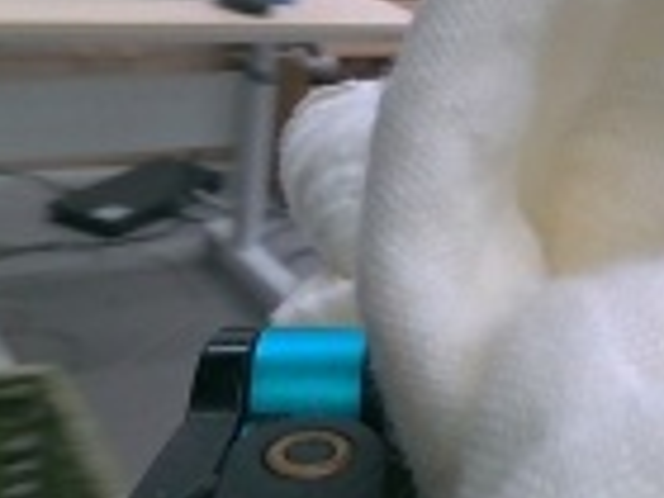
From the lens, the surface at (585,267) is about 0.086 m away.
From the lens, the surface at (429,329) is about 0.080 m away.
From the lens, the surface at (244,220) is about 2.151 m away.
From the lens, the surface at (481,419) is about 0.076 m away.
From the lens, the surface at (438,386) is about 0.079 m away.
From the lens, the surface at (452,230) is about 0.082 m away.
